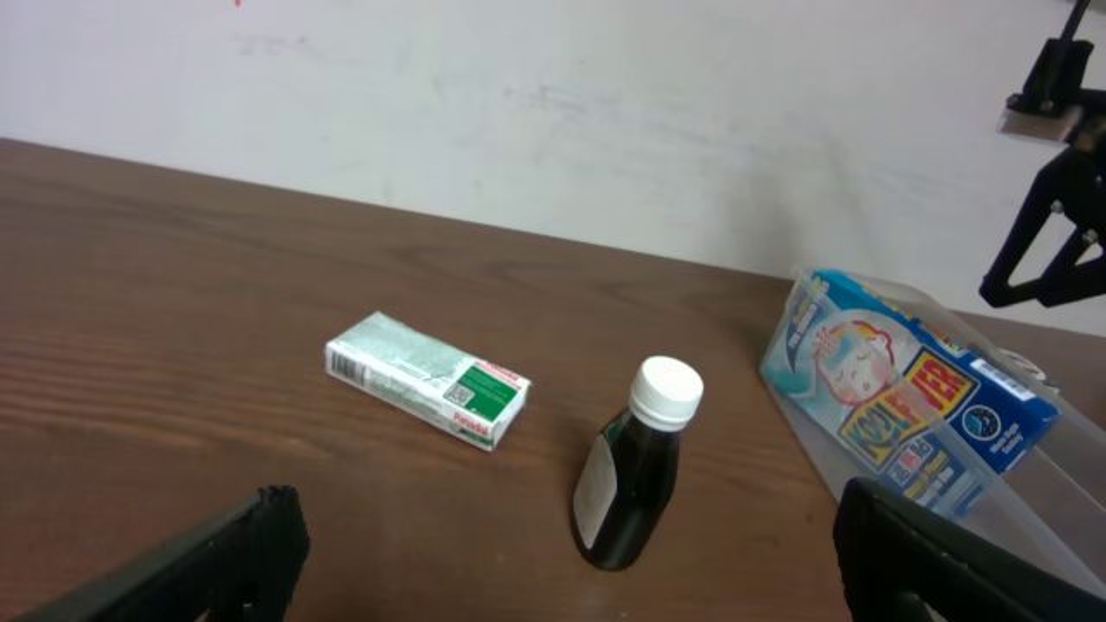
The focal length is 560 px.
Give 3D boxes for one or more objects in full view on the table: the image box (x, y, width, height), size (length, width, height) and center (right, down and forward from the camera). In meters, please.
1. dark bottle with white cap: [570, 356, 133, 214], [0.035, 0.031, 0.113], [0.038, 0.081, 0.270] m

